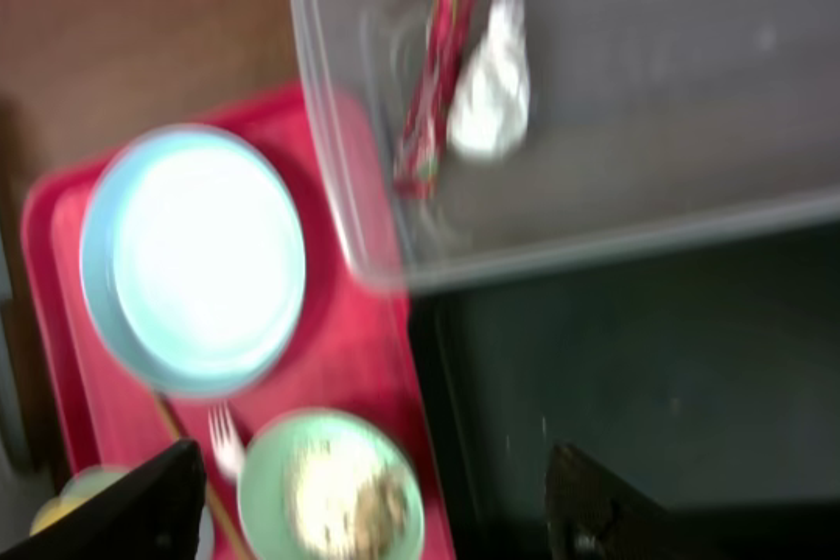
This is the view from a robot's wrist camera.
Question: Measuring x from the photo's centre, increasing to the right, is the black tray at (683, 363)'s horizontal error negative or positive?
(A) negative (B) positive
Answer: B

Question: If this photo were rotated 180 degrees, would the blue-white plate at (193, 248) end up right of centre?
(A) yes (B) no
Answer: A

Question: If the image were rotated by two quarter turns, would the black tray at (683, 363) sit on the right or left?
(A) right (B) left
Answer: B

